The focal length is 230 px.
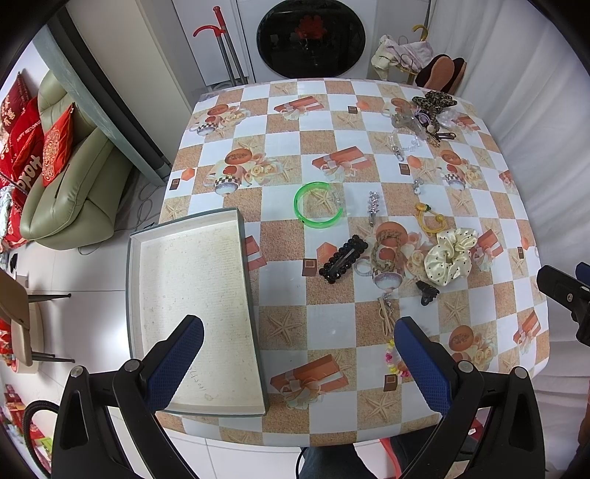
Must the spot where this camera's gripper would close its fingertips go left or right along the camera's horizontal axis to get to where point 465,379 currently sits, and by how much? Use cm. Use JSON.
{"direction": "right", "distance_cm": 6.0}

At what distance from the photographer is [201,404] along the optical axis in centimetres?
26.0

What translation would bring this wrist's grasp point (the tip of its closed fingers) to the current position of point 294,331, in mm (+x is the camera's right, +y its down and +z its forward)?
(-4, 73, 163)

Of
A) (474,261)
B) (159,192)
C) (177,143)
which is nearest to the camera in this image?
(474,261)

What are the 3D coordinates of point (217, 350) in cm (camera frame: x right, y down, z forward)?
(-11.3, 13.9, 28.5)

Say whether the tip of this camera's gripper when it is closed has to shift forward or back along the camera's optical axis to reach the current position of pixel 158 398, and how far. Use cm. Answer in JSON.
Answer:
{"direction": "back", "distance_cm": 6.8}

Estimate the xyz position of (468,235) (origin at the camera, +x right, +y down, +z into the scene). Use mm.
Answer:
(252, -24, 267)

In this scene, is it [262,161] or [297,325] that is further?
[262,161]

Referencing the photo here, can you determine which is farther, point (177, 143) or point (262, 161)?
point (177, 143)

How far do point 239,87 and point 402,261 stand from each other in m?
0.548

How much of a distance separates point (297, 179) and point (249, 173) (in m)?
0.087

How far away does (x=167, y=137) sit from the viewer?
0.868 m

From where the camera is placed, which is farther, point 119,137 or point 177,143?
point 177,143

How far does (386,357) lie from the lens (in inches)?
10.73

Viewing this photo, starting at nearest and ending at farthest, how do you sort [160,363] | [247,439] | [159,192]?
[160,363], [247,439], [159,192]

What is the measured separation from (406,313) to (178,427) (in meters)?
0.402

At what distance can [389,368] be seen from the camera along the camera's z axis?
26.7cm

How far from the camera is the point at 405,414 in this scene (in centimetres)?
23.8

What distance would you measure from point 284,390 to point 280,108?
51.9 centimetres

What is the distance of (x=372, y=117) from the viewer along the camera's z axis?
1.308 ft

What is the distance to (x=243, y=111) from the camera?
0.423 meters

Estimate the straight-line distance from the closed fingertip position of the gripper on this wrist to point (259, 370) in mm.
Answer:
174

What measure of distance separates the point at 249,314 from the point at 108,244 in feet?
4.165

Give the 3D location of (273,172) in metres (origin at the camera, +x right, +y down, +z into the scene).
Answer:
(-0.040, -0.135, 0.370)

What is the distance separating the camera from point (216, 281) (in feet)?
1.036

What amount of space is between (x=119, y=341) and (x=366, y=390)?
3.910ft

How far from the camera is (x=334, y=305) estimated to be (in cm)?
30.1
